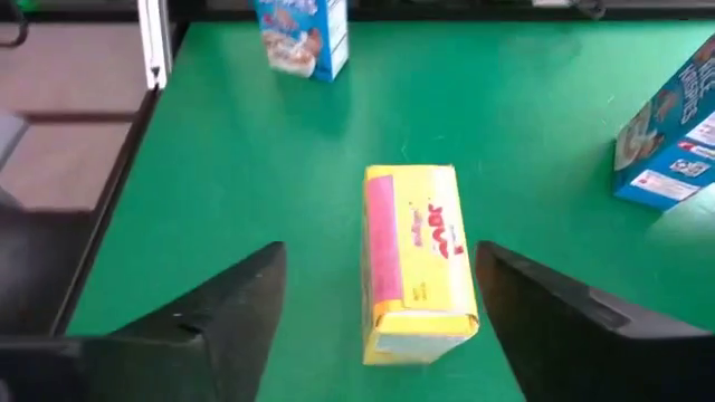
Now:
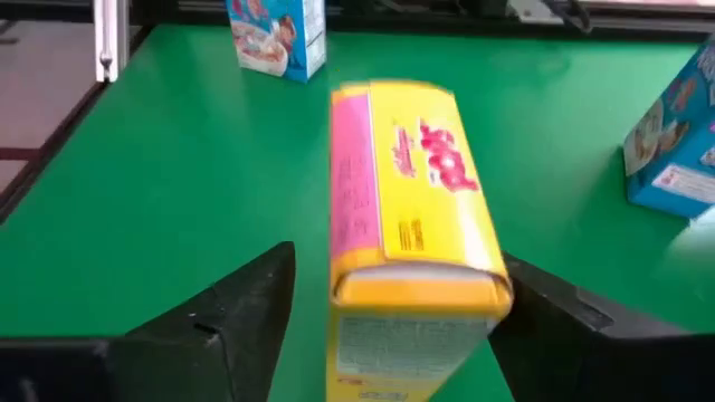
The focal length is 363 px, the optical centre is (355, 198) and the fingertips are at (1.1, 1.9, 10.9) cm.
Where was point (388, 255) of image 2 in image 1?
[406, 305]
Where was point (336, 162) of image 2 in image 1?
[372, 232]
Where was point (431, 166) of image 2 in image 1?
[434, 239]
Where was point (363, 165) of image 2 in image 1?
[390, 240]
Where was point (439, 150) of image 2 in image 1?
[439, 224]
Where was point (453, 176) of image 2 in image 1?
[447, 246]
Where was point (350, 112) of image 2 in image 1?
[380, 192]
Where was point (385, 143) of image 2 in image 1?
[405, 222]
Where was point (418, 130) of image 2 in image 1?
[426, 208]
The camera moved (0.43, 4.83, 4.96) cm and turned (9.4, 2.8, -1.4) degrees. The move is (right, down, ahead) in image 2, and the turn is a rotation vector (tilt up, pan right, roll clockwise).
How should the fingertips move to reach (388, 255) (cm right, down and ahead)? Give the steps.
Match in image 1: (406, 305)
Lens distortion: small
Corrected for the turn = (406, 305) rotated by (-9.4, -2.8, 1.4) degrees = (387, 374)
Parallax in y = 374 - 255 = 119 px
Pixels from centre = 374 - 198 = 176 px
Depth = (focal length * move down - pixels from centre * move ahead) / parallax = (363 * 4.83 - 176 * 4.96) / 119 = (1753.29 - 872.96) / 119 = 880.33 / 119 = 7.4 cm
Right of the camera = (x - centre x) * depth / focal length = (388 - 355) * 7.4 / 363 = 0.7 cm
Down from the camera = (y - centre y) * depth / focal length = (255 - 198) * 7.4 / 363 = 1.2 cm
From the fingertips = (right, down, depth) - fingertips = (0.7, 1.2, 7.4) - (1.1, 1.9, 10.9) = (-0.4, -0.7, -3.5) cm
Between the fingers? no
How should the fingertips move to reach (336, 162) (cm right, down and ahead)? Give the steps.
Match in image 1: (372, 232)
Lens distortion: small
Corrected for the turn = (372, 232) rotated by (-9.4, -2.8, 1.4) degrees = (353, 294)
Parallax in y = 294 - 162 = 132 px
Pixels from centre = 294 - 198 = 96 px
Depth = (focal length * move down - pixels from centre * move ahead) / parallax = (363 * 4.83 - 96 * 4.96) / 132 = (1753.29 - 476.16) / 132 = 1277.13 / 132 = 9.7 cm
Right of the camera = (x - centre x) * depth / focal length = (336 - 355) * 9.7 / 363 = -0.5 cm
Down from the camera = (y - centre y) * depth / focal length = (162 - 198) * 9.7 / 363 = -1.0 cm
From the fingertips = (right, down, depth) - fingertips = (-0.5, -1.0, 9.7) - (1.1, 1.9, 10.9) = (-1.6, -2.9, -1.2) cm
Between the fingers? no
